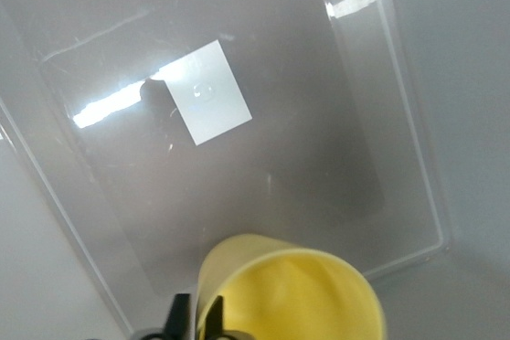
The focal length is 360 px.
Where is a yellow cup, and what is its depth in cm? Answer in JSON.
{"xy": [295, 305], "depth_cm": 20.2}
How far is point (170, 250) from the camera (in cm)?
21.7
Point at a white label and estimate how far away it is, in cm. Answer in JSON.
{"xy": [209, 93], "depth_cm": 19.4}
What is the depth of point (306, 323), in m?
0.192
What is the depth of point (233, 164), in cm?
20.5
